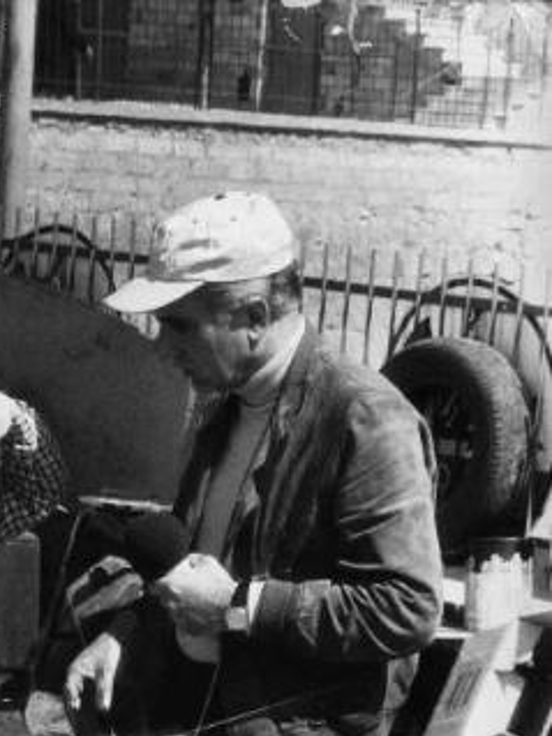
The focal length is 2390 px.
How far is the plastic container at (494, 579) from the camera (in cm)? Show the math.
Endpoints: (494, 540), (494, 628)
Real size ≈ 28.4 cm
Apparent size = 628 − 540 = 88 px
Distance from the camera = focal length × real size / apparent size = 2390 × 28.4 / 88 = 771.3 cm
